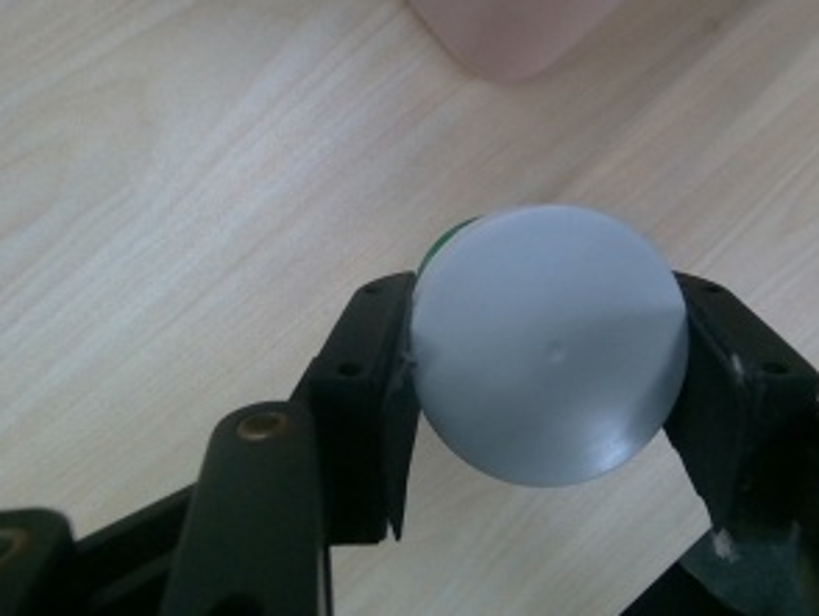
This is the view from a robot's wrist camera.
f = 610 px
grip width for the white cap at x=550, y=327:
1.6in
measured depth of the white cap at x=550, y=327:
3.3in
